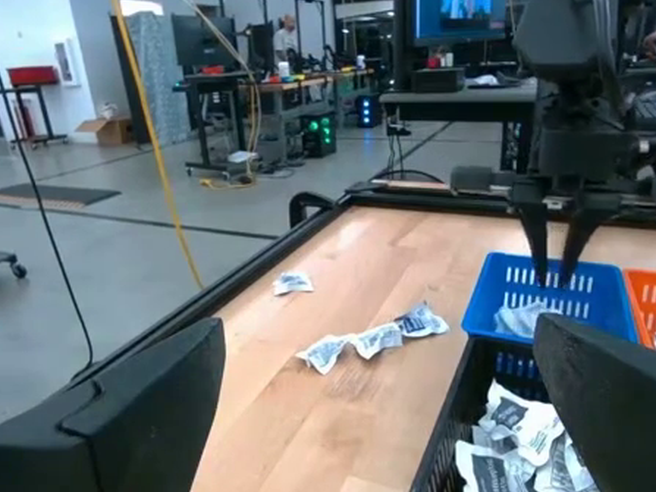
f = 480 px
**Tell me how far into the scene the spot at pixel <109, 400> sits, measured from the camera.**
Roughly 6.7 cm.

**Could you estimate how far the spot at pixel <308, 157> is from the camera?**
Roughly 417.9 cm.

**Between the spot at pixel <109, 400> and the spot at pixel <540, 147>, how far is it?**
Roughly 35.7 cm.

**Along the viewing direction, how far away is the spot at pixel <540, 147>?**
Roughly 35.4 cm.

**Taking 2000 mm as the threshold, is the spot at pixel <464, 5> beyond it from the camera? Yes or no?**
No.

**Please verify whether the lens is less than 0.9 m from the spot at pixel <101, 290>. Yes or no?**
No.

